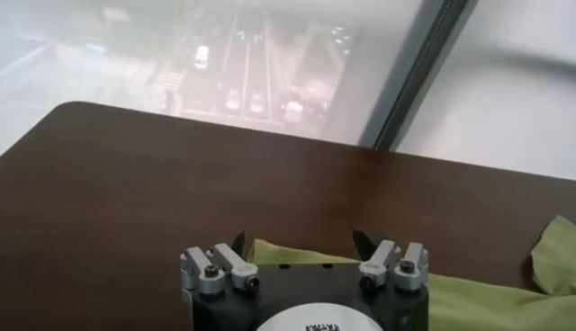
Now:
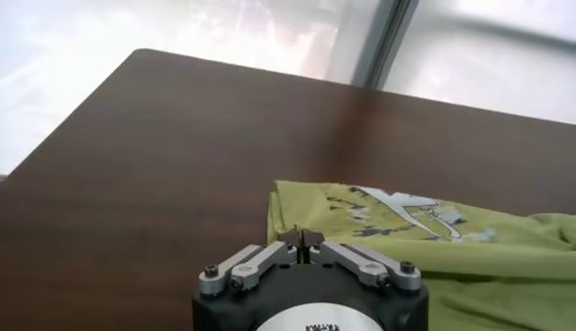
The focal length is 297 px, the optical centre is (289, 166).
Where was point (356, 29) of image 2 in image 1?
[370, 80]
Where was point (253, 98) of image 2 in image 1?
[221, 223]
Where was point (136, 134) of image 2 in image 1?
out of view
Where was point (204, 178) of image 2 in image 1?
out of view
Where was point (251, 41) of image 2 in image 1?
[229, 94]
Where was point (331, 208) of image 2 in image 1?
out of view
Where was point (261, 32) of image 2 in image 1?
[242, 83]
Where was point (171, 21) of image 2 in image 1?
[115, 67]
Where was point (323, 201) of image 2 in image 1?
out of view
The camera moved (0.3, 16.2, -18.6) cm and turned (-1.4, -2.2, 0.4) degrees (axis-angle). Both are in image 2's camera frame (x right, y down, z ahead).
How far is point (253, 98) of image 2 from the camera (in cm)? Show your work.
Same point in image 1: (221, 223)
Lens distortion: small
With the camera's turn undone = (221, 223) rotated by (1.4, 2.2, -0.4) degrees = (234, 216)
Shift in y = 216 - 98 = 118 px
Pixels from centre = 216 - 166 = 50 px
Depth = (focal length · move down - pixels from centre · move ahead) / shift = (297 · 16.2 - 50 · (-18.6)) / 118 = (4811.4 - (-930)) / 118 = 5741.4 / 118 = 48.7 cm
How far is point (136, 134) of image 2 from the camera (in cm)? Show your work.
Same point in image 1: out of view, so can't triangulate
Estimated depth ≈ 37.0 cm
